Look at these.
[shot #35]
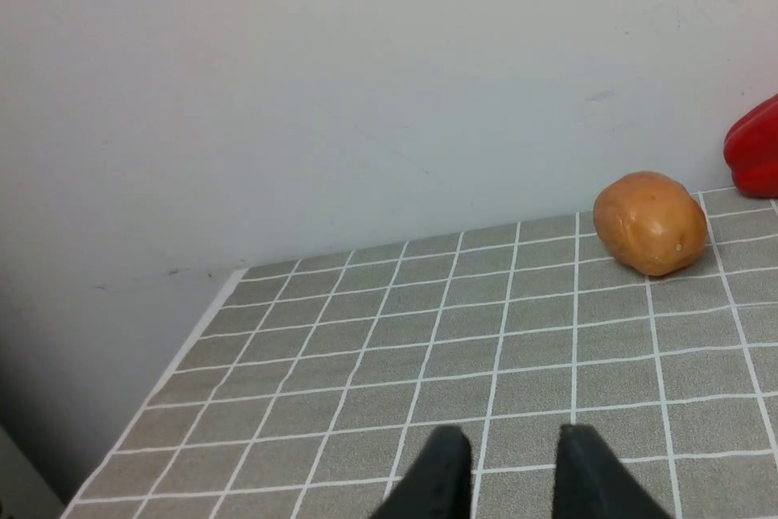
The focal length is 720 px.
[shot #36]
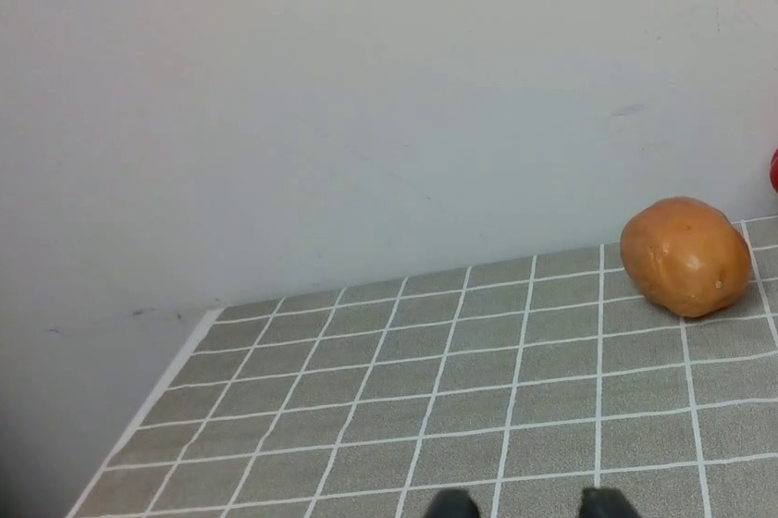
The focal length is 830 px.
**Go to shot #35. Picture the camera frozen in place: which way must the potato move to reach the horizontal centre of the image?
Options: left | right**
left

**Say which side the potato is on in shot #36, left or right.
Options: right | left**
right

